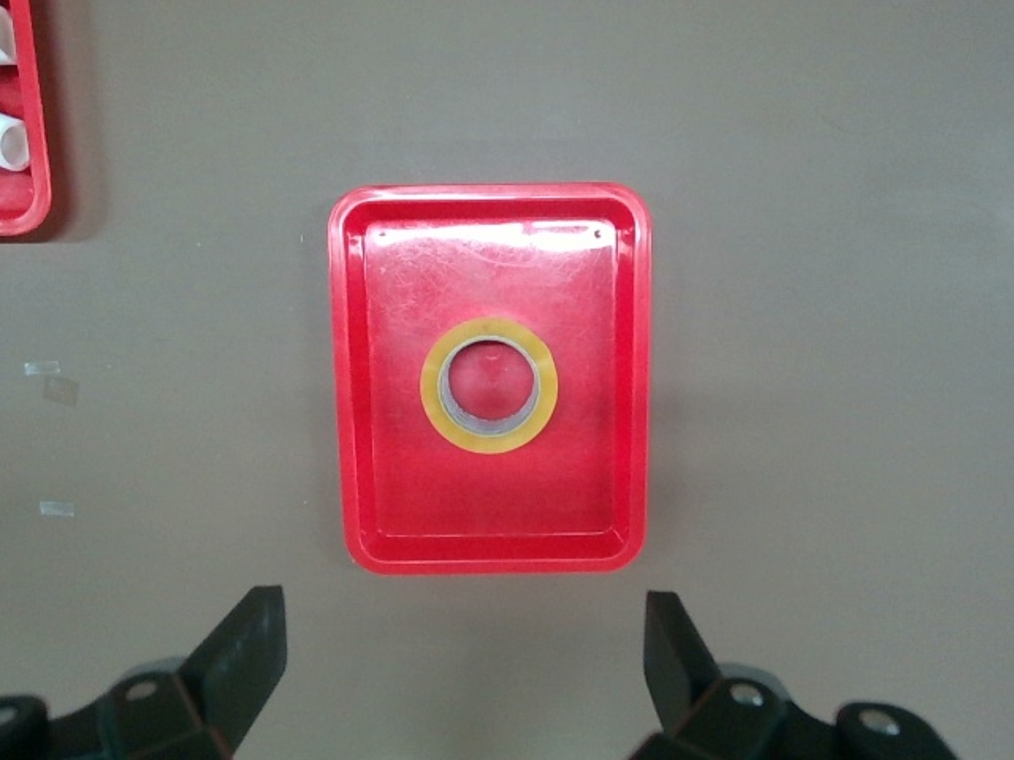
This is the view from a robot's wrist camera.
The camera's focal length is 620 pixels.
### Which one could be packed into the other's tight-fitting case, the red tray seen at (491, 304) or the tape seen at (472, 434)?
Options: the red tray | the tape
the tape

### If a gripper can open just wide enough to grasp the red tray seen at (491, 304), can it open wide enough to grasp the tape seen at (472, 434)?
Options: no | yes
yes

